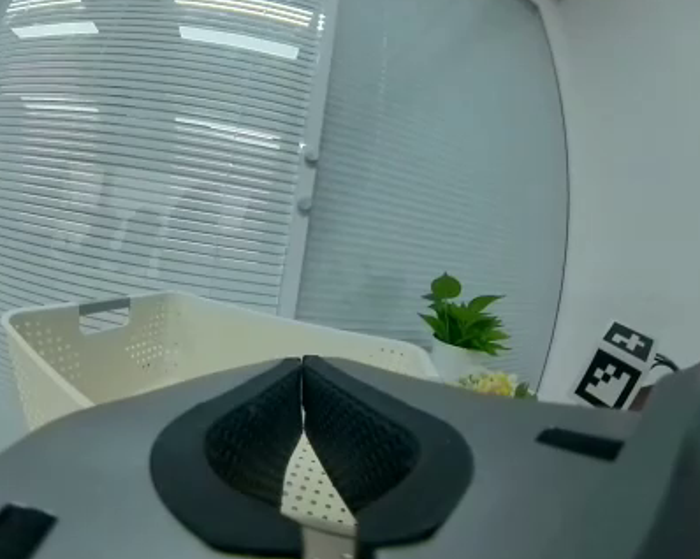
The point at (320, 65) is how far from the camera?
0.500 m
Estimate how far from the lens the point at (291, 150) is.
0.518 m
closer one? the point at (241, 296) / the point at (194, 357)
the point at (194, 357)
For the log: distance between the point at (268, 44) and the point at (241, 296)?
0.594 m
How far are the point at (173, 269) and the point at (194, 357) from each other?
0.223 m
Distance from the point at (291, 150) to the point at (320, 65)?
0.233 m
